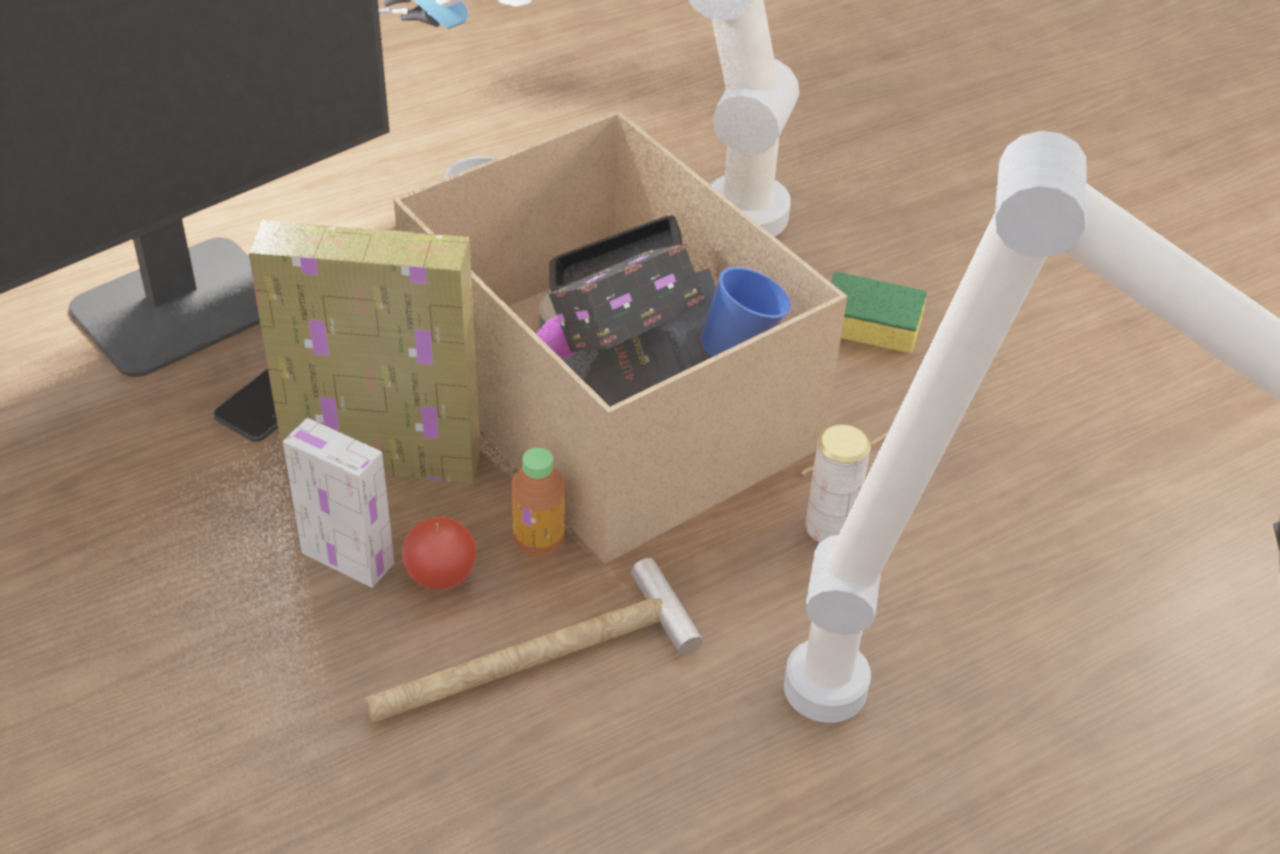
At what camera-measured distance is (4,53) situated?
1656 millimetres

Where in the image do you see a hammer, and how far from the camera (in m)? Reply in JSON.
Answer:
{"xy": [550, 646], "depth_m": 1.626}

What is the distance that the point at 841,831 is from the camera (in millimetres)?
1517

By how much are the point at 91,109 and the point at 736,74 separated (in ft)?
2.395

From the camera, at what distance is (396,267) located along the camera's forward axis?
1603 mm

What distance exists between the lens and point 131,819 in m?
1.503

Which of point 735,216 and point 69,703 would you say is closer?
point 69,703

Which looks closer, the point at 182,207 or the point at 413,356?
the point at 413,356

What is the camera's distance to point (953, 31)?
2.491 meters

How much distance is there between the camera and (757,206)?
2105 millimetres

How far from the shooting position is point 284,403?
1.748 meters

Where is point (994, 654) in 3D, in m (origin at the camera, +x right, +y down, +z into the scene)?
(0.354, 0.227, 1.665)

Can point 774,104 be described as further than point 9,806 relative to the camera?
Yes

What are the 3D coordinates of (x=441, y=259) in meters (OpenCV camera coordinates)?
(-0.191, -0.161, 1.608)

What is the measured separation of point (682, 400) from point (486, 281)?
0.417 m

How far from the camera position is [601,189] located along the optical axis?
78.29 inches

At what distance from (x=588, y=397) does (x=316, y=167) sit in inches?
30.59

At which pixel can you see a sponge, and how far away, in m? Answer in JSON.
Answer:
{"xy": [880, 311], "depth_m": 1.970}

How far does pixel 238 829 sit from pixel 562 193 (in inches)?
32.46
